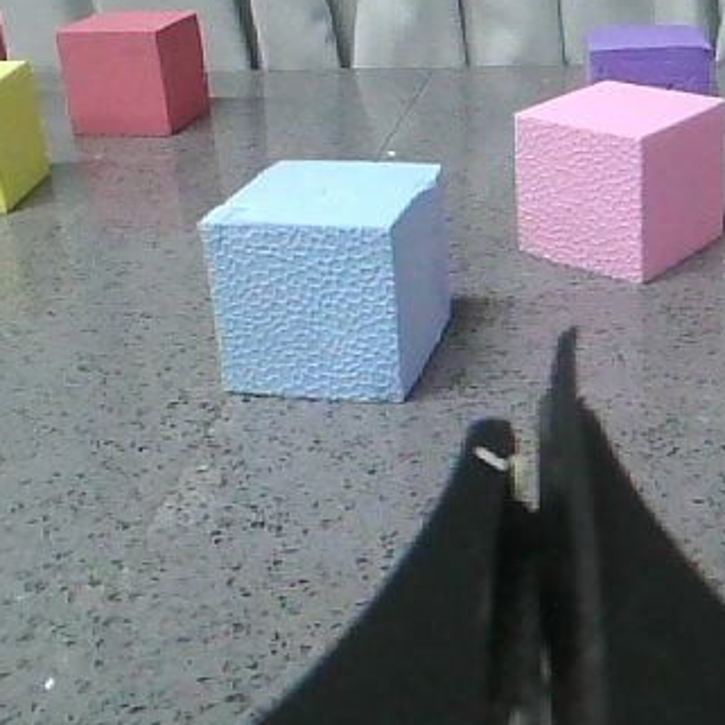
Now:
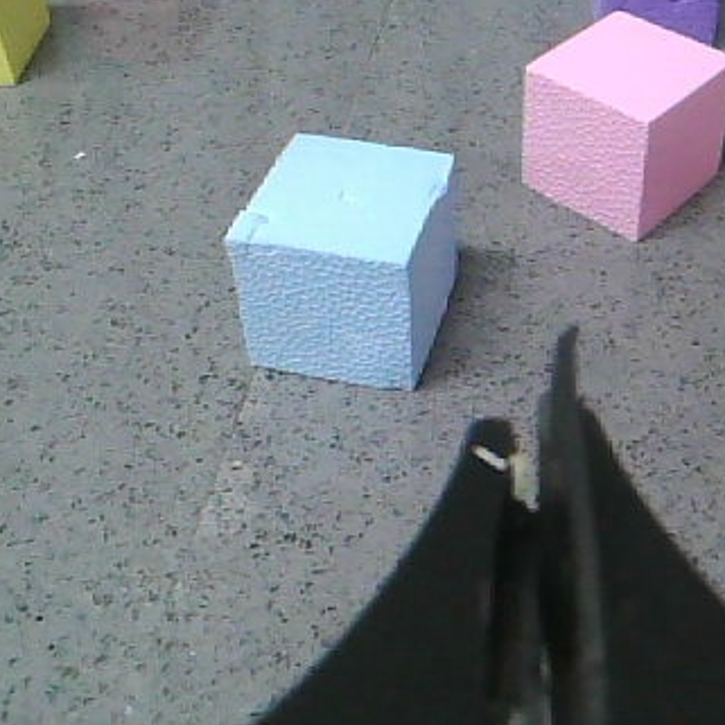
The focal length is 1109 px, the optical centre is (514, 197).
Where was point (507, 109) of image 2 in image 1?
[502, 203]
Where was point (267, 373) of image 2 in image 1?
[243, 397]
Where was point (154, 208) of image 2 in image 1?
[135, 287]
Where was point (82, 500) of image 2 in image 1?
[24, 505]
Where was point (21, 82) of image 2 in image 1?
[13, 211]
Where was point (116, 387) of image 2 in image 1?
[75, 416]
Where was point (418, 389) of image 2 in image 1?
[409, 401]
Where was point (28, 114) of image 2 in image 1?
[16, 231]
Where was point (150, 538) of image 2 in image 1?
[97, 532]
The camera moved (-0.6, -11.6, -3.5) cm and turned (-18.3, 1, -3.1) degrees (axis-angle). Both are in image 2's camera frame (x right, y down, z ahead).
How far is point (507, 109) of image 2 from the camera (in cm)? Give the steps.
Match in image 1: (502, 203)
Lens distortion: small
Without the rotation = (502, 203) rotated by (18.3, -1, 3.1) degrees = (491, -164)
Parallax in y = -164 - 109 = -273 px
Pixels from centre = -164 - 197 = -361 px
Depth = (focal length * move down - pixels from centre * move ahead) / parallax = (1109 * (-11.6) - (-361) * (-3.5)) / (-273) = (-12864.4 - 1263.5) / (-273) = -14127.9 / (-273) = 51.8 cm
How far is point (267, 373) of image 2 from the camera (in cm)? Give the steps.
Match in image 1: (243, 397)
Lens distortion: small
Without the rotation = (243, 397) rotated by (18.3, -1, 3.1) degrees = (223, 24)
Parallax in y = 24 - 373 = -349 px
Pixels from centre = 24 - 197 = -173 px
Depth = (focal length * move down - pixels from centre * move ahead) / parallax = (1109 * (-11.6) - (-173) * (-3.5)) / (-349) = (-12864.4 - 605.5) / (-349) = -13469.9 / (-349) = 38.6 cm
